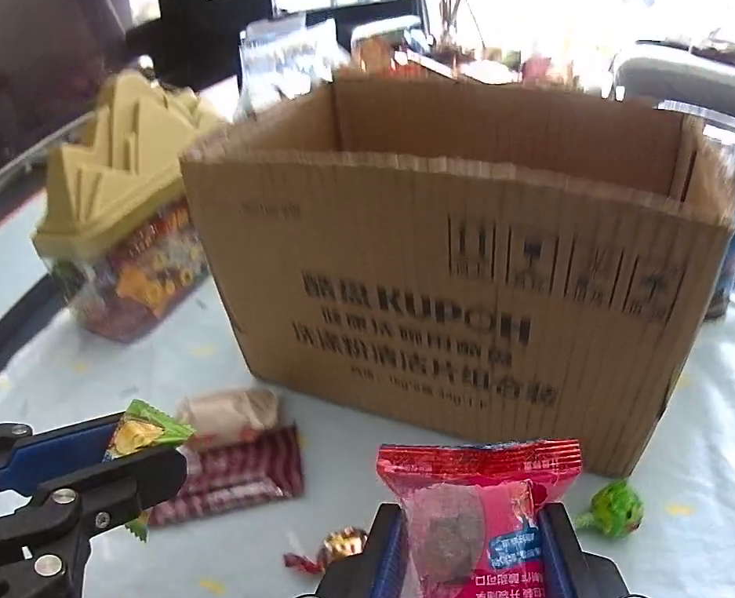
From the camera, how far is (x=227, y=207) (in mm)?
212

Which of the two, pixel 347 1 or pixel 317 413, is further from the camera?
pixel 347 1

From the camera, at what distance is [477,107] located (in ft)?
0.898

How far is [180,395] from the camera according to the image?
303 mm

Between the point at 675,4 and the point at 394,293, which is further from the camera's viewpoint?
the point at 675,4

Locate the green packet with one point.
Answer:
(147, 431)

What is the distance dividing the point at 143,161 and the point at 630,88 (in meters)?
1.751

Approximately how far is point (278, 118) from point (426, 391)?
0.587ft

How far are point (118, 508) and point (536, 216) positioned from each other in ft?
0.494

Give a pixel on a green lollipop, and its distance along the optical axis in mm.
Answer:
[612,508], 175 mm

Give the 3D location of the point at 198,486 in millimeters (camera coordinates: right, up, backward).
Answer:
(-94, -94, -234)

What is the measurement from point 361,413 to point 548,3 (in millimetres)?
4173

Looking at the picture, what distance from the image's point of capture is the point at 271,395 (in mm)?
263

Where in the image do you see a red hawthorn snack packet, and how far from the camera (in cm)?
[480,475], 10.6 cm

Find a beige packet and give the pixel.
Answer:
(228, 408)

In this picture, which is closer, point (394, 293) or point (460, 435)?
point (394, 293)

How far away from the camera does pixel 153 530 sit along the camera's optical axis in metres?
0.223

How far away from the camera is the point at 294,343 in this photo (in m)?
0.253

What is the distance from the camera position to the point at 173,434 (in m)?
0.142

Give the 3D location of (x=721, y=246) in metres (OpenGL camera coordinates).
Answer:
(0.105, 0.021, -0.119)

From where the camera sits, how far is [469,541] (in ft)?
0.298

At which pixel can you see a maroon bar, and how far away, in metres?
(237,475), 0.236 metres

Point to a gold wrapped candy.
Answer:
(337, 544)
